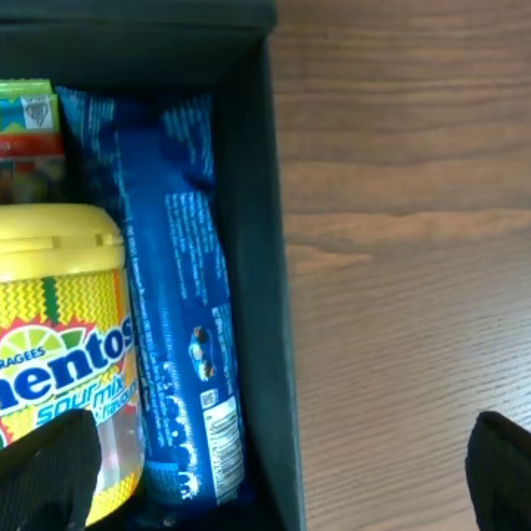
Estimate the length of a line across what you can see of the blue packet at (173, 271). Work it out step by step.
Actual size: about 15.4 cm
Endpoints: (135, 100), (225, 502)
Apparent size = sqrt((225 - 135)^2 + (502 - 100)^2) = 412 px
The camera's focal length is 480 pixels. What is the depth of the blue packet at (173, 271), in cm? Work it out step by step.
Distance = focal length * actual size / apparent size = 480 * 15.4 / 412 = 17.9 cm
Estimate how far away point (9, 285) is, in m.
0.123
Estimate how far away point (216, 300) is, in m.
0.181
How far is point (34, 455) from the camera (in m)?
0.073
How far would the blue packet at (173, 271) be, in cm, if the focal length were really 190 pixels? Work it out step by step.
Distance = focal length * actual size / apparent size = 190 * 15.4 / 412 = 7.1 cm
